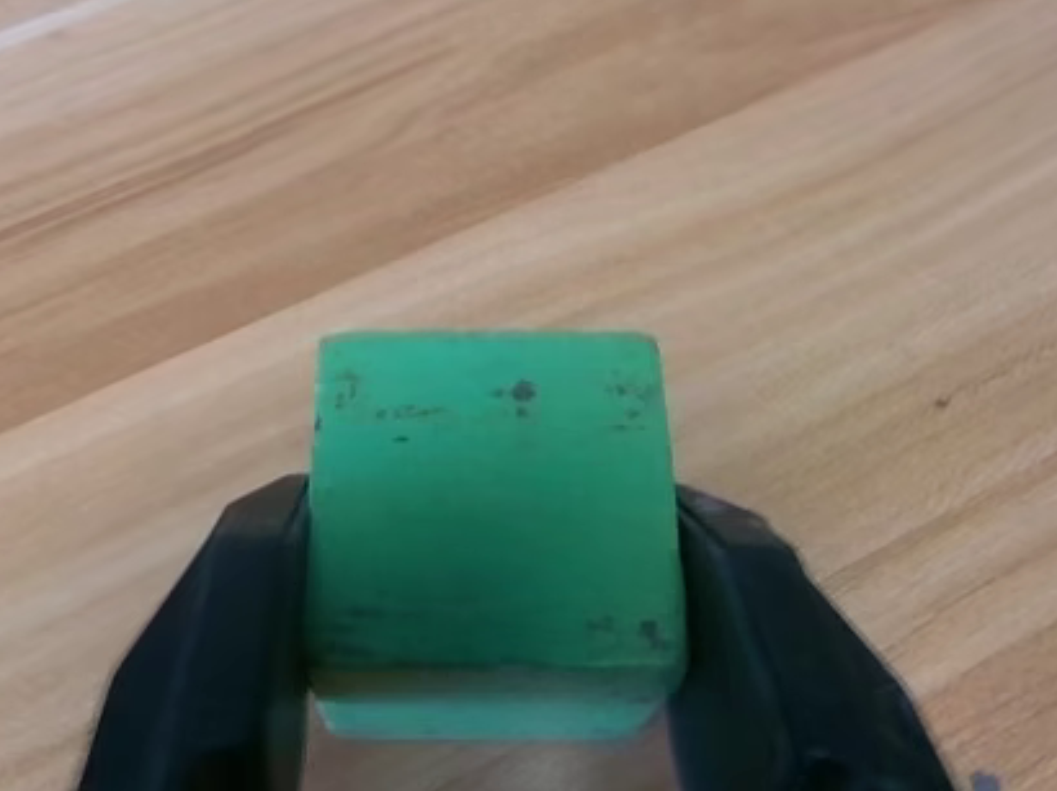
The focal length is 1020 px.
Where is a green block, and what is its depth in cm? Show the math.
Pixel: (491, 529)
Endpoints: (310, 534), (676, 534)
Apparent size = 676 − 310 = 366 px
Actual size ≈ 3.8 cm
Depth = focal length × actual size ÷ apparent size = 1020 × 3.8 ÷ 366 = 10.6 cm
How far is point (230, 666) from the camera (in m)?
0.083
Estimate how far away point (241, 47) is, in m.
0.200
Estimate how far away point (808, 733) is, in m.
0.079
